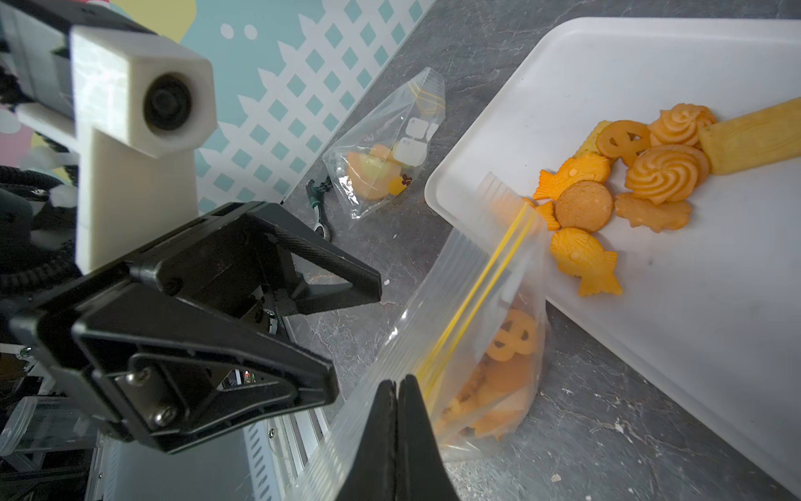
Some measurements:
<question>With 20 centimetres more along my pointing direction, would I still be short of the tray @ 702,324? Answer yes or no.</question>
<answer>No.</answer>
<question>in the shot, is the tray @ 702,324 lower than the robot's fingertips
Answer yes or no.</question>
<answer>No.</answer>
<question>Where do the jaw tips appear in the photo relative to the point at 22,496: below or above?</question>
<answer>Above.</answer>
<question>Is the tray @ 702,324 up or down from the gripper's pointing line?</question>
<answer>down</answer>
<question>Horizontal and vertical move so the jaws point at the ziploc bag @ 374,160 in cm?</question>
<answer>left by 2.8, up by 1.7</answer>
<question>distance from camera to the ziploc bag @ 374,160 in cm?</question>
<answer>35.1</answer>
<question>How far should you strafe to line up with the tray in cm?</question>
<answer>right by 20.7</answer>
